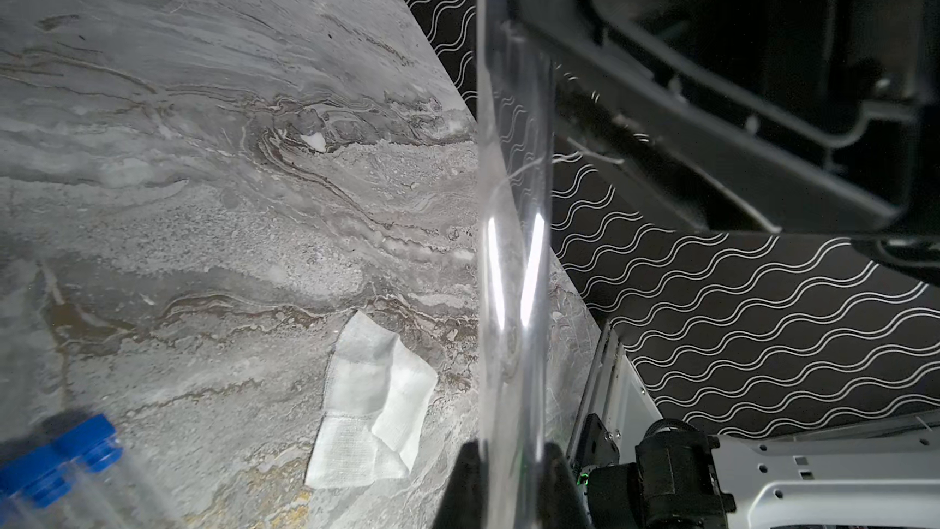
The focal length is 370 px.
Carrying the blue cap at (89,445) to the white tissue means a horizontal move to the right in the frame.
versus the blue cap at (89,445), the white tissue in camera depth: farther
